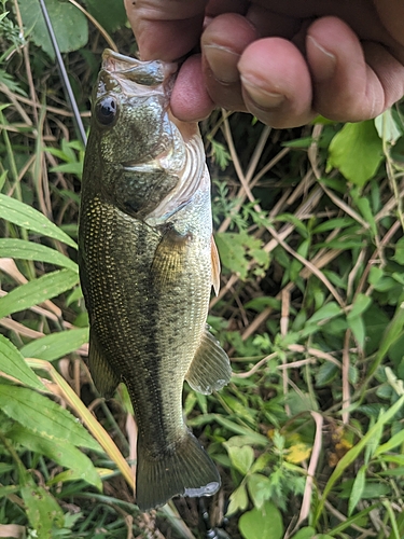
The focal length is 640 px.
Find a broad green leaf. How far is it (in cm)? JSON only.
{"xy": [57, 453], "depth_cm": 26.0}
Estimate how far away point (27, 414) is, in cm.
25.5
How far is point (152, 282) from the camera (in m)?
0.24
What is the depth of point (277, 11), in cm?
21.9
